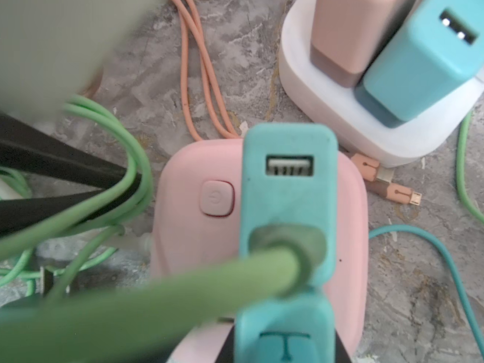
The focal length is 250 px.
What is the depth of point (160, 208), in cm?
11.3
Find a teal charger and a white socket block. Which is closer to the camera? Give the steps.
Teal charger: at (442, 45), depth: about 7.2 cm
White socket block: at (329, 103), depth: about 11.8 cm
Compare the depths: 7.2 < 11.8
Closer: teal charger
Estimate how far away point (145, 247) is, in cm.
13.9
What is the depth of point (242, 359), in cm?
6.1
